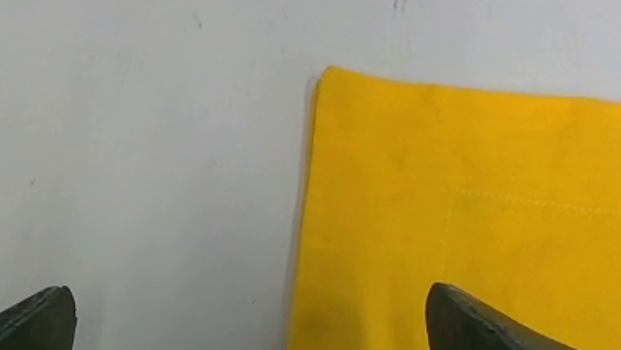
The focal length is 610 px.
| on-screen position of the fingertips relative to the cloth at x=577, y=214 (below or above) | Below |
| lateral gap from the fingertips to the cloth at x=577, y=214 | Right 108mm |
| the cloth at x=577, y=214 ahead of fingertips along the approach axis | 50mm |
